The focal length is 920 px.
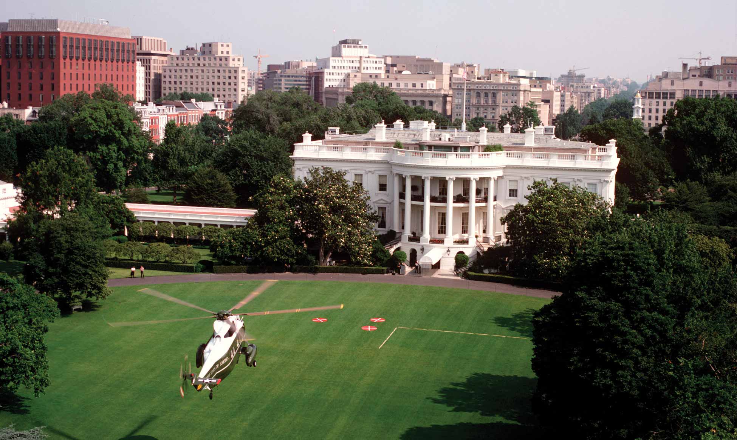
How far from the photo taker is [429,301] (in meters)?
73.9

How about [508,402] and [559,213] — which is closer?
[508,402]

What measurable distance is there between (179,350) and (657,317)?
31.7 meters

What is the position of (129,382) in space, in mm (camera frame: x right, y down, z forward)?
(-14154, 9596, 54656)

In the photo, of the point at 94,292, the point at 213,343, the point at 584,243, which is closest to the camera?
the point at 213,343

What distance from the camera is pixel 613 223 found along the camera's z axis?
61.2 metres

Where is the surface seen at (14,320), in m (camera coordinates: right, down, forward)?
(-19.26, 5.45, 50.25)

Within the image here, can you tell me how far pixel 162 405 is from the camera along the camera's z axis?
168ft

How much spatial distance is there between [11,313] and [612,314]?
31828mm

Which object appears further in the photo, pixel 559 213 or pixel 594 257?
pixel 559 213

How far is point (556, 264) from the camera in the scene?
75.2 meters

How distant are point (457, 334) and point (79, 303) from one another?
28.5 metres

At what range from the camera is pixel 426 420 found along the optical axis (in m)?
49.3

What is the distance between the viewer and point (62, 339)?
62.7 m

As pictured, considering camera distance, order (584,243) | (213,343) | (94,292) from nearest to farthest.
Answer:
(213,343)
(584,243)
(94,292)

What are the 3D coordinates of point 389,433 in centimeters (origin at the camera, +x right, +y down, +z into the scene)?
(108, 1102, 4759)

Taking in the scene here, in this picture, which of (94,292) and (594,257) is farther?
(94,292)

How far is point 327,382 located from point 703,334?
22.8 metres

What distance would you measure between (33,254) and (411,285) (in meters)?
30.7

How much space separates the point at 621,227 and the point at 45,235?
43.0 m

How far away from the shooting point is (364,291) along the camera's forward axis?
7675 cm

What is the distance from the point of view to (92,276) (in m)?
69.0

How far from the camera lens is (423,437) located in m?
47.0
